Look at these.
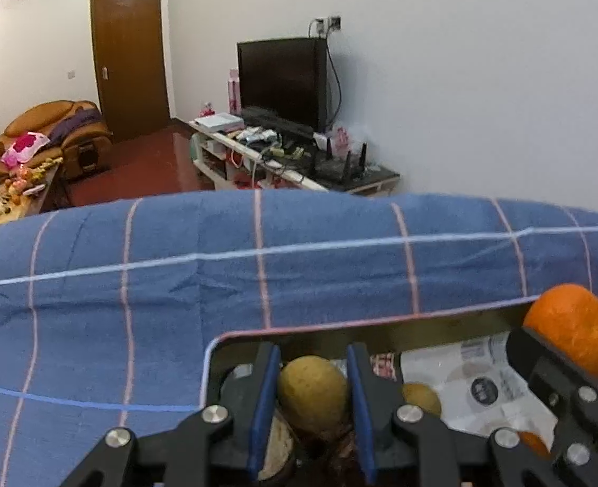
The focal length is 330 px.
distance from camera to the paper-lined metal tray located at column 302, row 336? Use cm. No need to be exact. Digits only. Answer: 15
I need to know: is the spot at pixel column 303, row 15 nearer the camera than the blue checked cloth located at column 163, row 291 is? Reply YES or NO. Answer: NO
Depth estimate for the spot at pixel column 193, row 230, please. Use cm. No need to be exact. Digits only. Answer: 20
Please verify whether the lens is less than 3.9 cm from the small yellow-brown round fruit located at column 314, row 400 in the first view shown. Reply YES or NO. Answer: NO
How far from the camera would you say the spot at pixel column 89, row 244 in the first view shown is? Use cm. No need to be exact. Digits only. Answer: 19
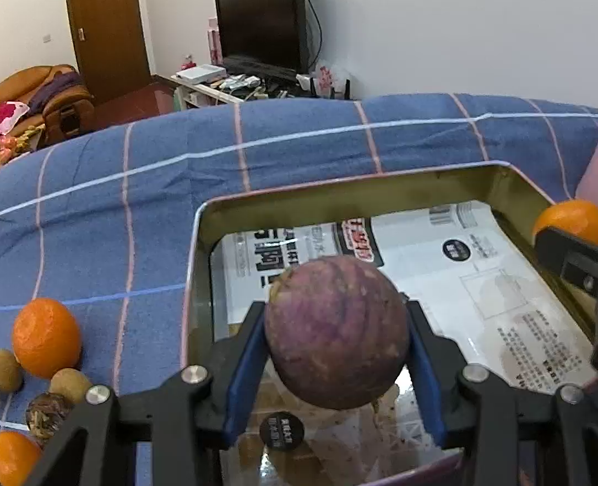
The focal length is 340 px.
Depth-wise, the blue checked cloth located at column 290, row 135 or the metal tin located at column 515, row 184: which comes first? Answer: metal tin
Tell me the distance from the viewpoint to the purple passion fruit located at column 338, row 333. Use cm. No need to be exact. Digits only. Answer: 9
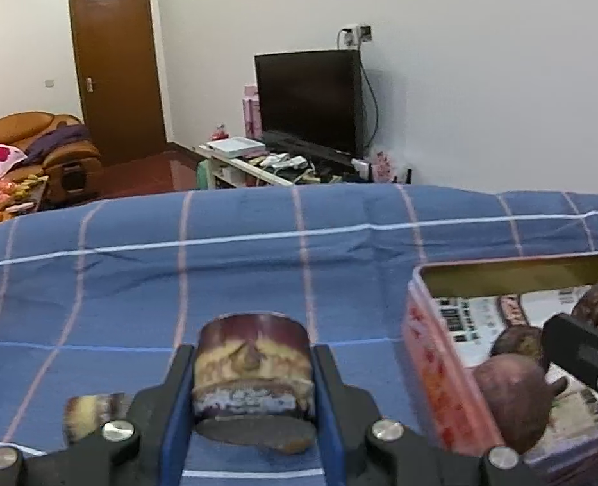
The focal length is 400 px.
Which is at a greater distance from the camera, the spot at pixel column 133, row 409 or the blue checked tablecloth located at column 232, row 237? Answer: blue checked tablecloth located at column 232, row 237
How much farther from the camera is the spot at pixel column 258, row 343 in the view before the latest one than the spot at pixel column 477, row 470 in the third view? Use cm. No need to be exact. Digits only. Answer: 3
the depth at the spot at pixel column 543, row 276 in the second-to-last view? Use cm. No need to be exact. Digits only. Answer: 17
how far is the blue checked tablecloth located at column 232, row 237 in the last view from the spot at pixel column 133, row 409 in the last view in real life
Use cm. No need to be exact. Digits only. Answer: 21
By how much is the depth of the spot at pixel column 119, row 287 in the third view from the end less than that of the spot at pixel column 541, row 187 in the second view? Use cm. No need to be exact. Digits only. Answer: 4
